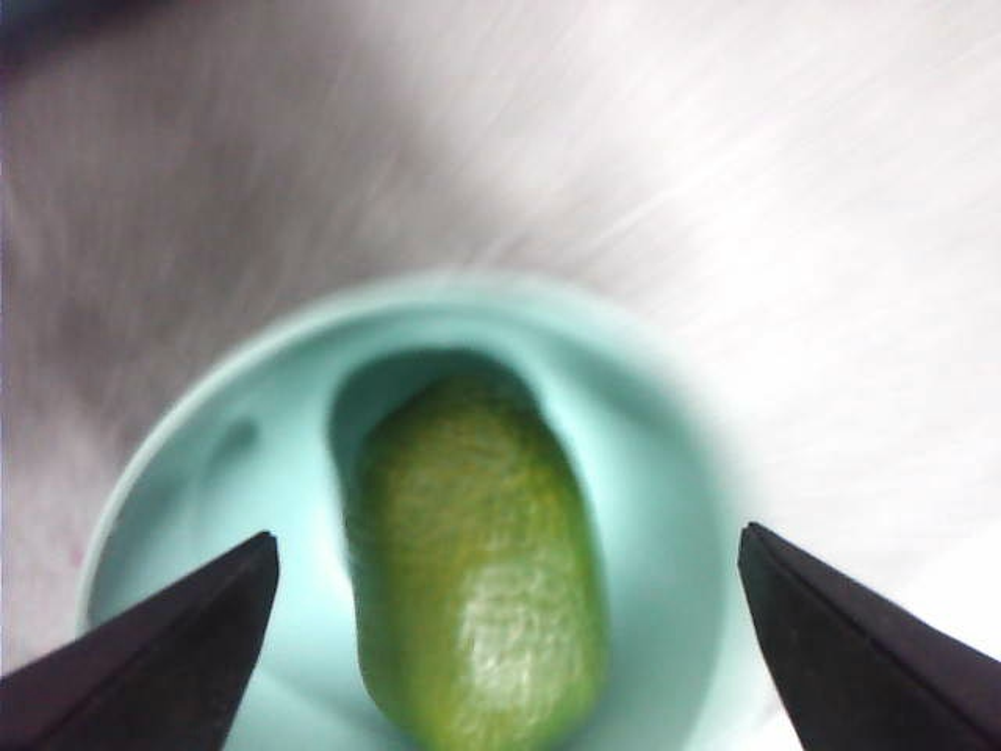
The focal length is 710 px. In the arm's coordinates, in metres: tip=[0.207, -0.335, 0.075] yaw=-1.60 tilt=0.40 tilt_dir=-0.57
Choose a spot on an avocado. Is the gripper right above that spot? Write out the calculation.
Avocado: pixel (477, 571)
Going straight down, the gripper lands at: (495, 521)
Gap right in the image ≈ -0.004 m
Gap up in the image ≈ -0.010 m
Image right, in the arm's axes = (cos(yaw), sin(yaw)) = (cos(-1.60), sin(-1.60)) = (-0.029, -1.000)
Image up, in the arm's axes = (-sin(yaw), cos(yaw)) = (1.000, -0.029)
Move = gap right · image right + gap up · image up = -0.004 · (-0.029, -1.000) + (-0.010) · (1.000, -0.029) = (-0.010, 0.004) m
Target = tip + move = (0.207, -0.335) + (-0.010, 0.004) = (0.197, -0.331) m
Length of the move = √((-0.010)² + 0.004²) = 0.011 m
Lined up (within 0.02 m)? 0.011 < 0.02, so yes
